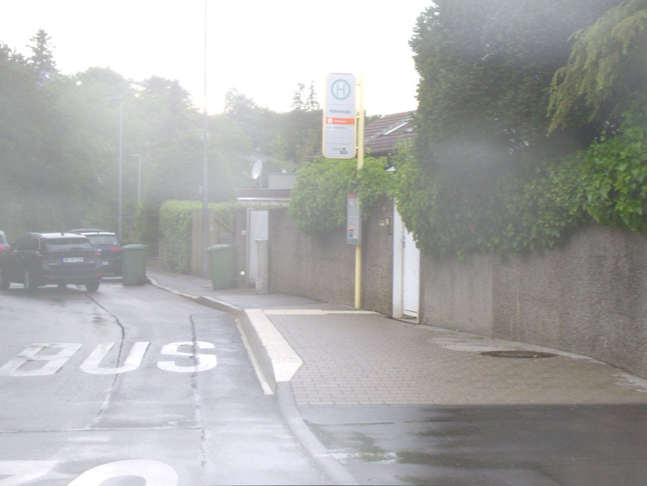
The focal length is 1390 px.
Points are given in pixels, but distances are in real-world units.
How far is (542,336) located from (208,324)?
702 centimetres

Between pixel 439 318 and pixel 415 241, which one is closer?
pixel 439 318

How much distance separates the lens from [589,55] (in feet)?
41.5

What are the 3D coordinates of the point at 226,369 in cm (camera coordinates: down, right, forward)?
(128, -98, 1407)

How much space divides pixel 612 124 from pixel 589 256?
136 cm

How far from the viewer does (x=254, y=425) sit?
1047 centimetres

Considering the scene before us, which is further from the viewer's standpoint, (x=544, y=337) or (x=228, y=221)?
(x=228, y=221)

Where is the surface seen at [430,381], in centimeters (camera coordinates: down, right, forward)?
(119, 93, 1204)

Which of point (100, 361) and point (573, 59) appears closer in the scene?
point (573, 59)

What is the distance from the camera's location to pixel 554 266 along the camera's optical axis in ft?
48.0

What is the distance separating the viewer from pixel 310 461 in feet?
28.6

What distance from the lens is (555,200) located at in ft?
45.3

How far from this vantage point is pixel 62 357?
15651mm

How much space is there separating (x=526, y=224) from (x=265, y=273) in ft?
59.7

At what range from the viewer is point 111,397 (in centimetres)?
1198

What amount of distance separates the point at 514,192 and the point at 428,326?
3.17 metres

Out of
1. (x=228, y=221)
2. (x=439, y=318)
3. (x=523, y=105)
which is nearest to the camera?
(x=523, y=105)

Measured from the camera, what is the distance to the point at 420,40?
15.4m

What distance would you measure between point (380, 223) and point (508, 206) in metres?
5.98

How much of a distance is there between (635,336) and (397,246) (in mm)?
8012

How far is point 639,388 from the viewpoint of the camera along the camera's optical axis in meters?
11.9

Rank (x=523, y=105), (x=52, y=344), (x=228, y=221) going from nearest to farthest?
(x=523, y=105)
(x=52, y=344)
(x=228, y=221)

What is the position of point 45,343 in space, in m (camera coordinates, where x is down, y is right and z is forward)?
(1.27, -3.55, 17.66)
